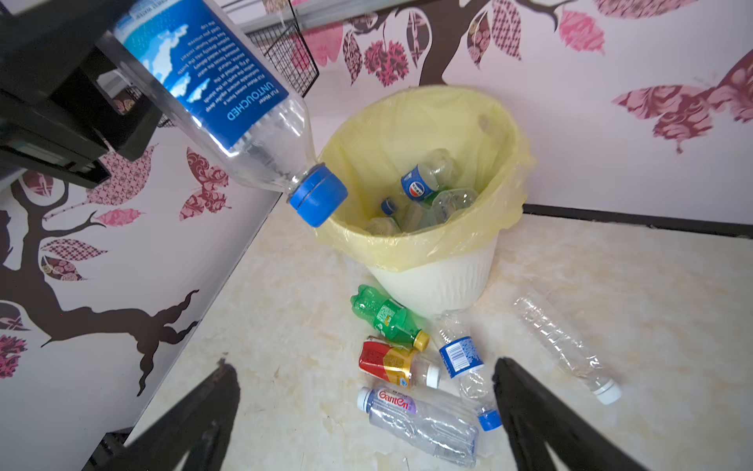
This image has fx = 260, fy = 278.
> Lateral shift needed to align the end effector with the white cap @ <608, 393>? Tell me briefly.
My estimate is 12.9 in to the right.
> What is the remaining forward travel for the fingers to reach the blue-labelled bottle @ <176, 44>? Tell me briefly.
Still 3.2 in.
> What is the full left/right, up/down, forward/back move of the jaws toward the blue cap @ <320, 195>? Answer in a sentence.
It's 0.9 in to the left, 1.4 in up and 2.9 in forward.
> How far is the white cap @ <608, 393> beyond where the jaws currently end, along the gripper axis? Tell me briefly.
Looks like 6.1 in.
> Horizontal and vertical move so the jaws point at the blue-labelled bottle @ <176, 44>? Answer in a sentence.
The move is 3.3 in to the left and 4.0 in up.
> Would the jaws have to travel up or down in the wrist-cam image to be aimed directly at the white cap @ <608, 393>? Tell me briefly.
Down.
